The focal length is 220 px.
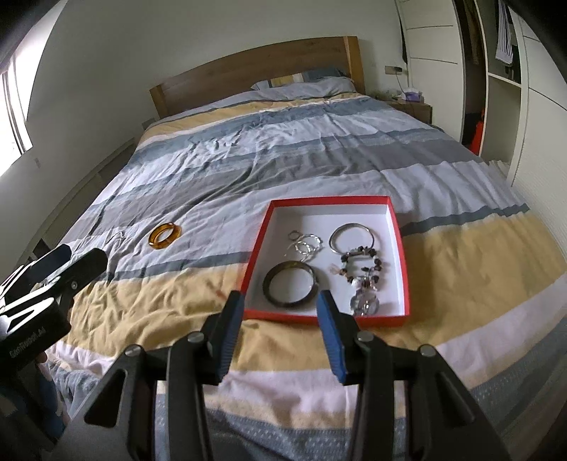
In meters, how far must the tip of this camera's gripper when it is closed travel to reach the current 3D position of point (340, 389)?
0.145

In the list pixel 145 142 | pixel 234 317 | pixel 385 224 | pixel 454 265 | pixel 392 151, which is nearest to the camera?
pixel 234 317

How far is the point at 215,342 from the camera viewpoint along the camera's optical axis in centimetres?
7.2

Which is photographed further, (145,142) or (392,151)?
(145,142)

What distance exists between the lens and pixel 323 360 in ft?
0.685

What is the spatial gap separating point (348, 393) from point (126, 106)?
254.4 cm

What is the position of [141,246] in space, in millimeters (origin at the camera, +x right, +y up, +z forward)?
(-327, -18, 436)

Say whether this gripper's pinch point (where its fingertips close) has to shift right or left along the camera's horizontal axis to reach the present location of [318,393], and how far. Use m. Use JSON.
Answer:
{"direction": "right", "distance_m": 0.038}

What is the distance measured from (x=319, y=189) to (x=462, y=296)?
1.077ft

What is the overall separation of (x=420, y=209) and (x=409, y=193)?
53 mm

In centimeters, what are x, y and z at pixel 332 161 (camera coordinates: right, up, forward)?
(13.0, 19.3, 50.8)

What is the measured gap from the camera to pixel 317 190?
428mm

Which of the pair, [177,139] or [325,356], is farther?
[177,139]

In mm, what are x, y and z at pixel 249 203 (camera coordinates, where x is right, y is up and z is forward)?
(-66, 76, 459)

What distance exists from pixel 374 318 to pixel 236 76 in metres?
1.903

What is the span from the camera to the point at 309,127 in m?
0.751

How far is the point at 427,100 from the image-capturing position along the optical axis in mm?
1215

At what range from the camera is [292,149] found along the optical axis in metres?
0.618

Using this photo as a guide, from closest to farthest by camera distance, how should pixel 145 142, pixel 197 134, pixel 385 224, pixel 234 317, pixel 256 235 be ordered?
1. pixel 234 317
2. pixel 385 224
3. pixel 256 235
4. pixel 197 134
5. pixel 145 142

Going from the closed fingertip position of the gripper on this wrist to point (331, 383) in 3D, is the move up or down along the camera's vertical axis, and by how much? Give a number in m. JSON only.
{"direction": "down", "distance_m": 0.116}

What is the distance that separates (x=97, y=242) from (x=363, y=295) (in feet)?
2.414

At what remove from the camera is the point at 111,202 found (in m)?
0.699

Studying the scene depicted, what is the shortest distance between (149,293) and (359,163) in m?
0.528

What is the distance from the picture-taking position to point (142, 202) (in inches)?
23.81

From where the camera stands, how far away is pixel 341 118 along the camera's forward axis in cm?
79.6

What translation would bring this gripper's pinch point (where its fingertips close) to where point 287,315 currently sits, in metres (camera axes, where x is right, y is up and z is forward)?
(0.007, -0.048, 0.101)

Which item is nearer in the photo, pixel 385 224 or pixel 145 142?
pixel 385 224
